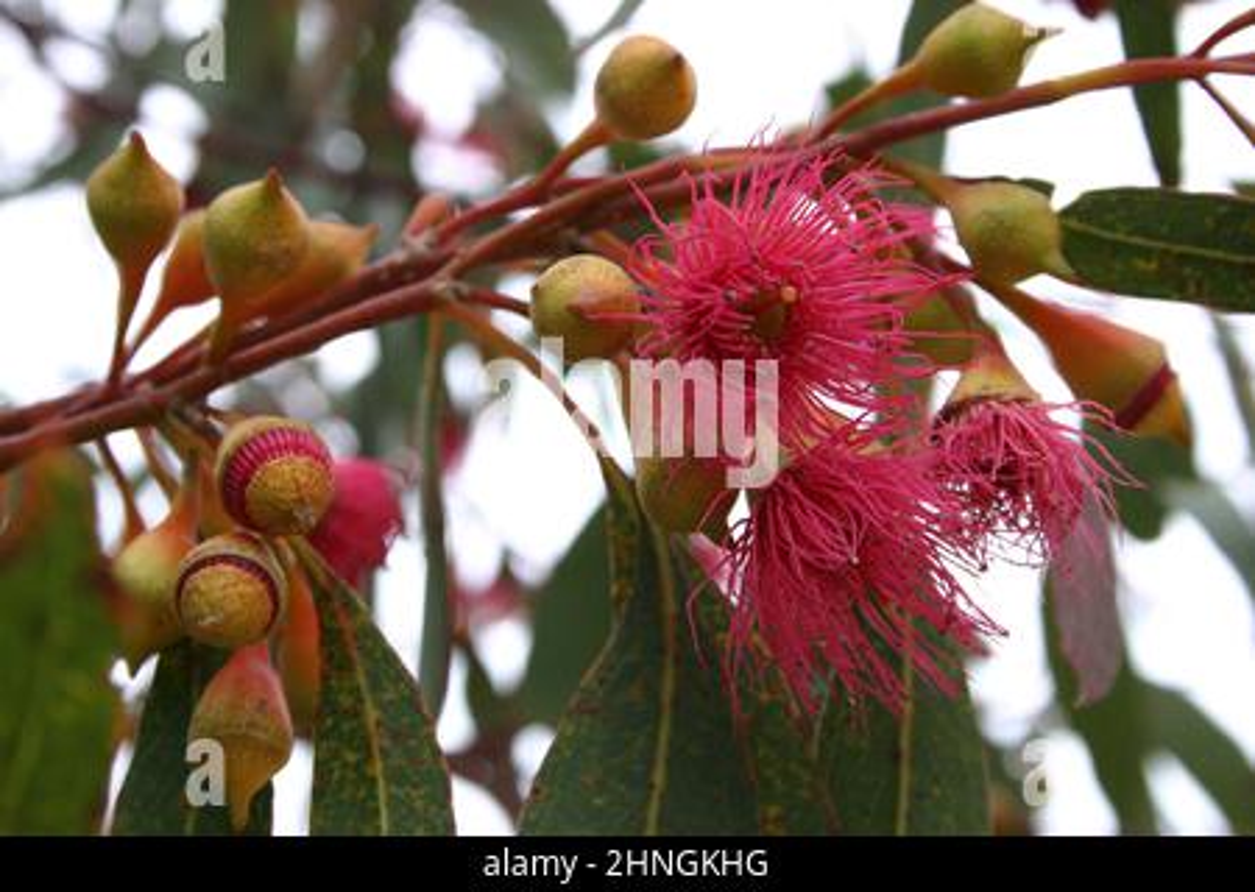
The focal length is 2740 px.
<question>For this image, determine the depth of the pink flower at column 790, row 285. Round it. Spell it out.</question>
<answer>Thirteen inches.</answer>
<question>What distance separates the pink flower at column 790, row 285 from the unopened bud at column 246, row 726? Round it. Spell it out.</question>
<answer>Three inches.</answer>
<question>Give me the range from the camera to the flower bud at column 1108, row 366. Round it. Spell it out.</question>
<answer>Thirteen inches.</answer>
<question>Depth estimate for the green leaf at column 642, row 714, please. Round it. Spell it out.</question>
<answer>Fourteen inches.</answer>
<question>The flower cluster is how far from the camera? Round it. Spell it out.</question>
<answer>Twelve inches.</answer>
